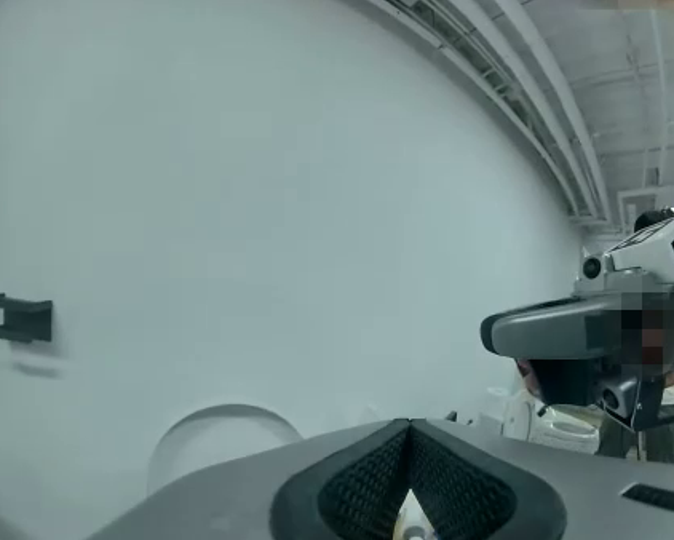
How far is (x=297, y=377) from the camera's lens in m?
0.693

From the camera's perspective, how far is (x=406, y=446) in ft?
0.281

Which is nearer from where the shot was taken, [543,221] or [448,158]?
[448,158]

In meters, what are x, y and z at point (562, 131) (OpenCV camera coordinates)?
(1.444, -1.034, 1.091)

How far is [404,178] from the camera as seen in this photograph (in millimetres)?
907

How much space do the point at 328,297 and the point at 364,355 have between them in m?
0.242

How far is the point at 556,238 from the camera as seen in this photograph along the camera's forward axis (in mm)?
1740

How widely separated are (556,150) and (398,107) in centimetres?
157.2

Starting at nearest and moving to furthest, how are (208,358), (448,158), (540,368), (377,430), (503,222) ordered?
(377,430), (540,368), (208,358), (448,158), (503,222)

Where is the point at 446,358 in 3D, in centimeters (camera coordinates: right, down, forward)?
(49.2, 40.9, 97.8)

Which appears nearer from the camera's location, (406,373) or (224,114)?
(224,114)

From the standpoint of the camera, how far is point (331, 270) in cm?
76.0

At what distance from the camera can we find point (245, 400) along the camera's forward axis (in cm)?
42.1

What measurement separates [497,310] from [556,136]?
52.42 inches

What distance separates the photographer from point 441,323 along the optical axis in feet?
3.172

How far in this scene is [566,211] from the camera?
1957mm

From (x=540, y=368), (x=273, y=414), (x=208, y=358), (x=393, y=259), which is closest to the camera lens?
(x=540, y=368)

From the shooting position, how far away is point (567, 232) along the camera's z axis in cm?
195.1

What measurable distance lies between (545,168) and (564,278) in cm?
121.8

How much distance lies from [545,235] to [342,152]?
6.336 ft

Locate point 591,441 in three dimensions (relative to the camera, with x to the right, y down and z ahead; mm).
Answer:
(1531, 1073, 723)

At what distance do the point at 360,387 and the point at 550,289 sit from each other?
2.038 metres

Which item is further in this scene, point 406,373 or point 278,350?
point 406,373
